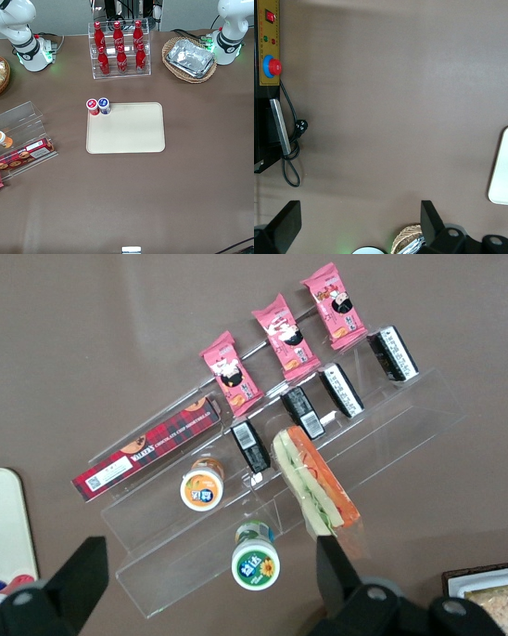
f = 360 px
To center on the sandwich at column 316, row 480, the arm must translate right.
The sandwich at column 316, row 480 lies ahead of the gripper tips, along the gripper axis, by 26 cm.
